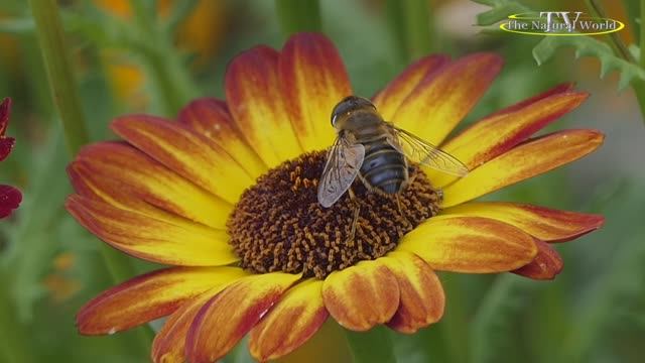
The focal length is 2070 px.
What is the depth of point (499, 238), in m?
0.222
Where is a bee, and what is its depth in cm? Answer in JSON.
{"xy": [374, 152], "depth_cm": 24.1}
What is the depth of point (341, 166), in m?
0.239
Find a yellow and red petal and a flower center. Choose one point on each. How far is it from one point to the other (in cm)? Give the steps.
Yellow and red petal: pixel (152, 235), depth: about 24.2 cm
Flower center: pixel (315, 228), depth: about 24.2 cm
Gap across the image: about 1.9 cm
Depth gap = 24.2 - 24.2 = 0.0 cm
Straight-line distance = sqrt(gap across the image^2 + depth gap^2) = sqrt(1.9^2 + 0.0^2) = 1.9 cm
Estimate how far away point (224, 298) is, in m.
0.223
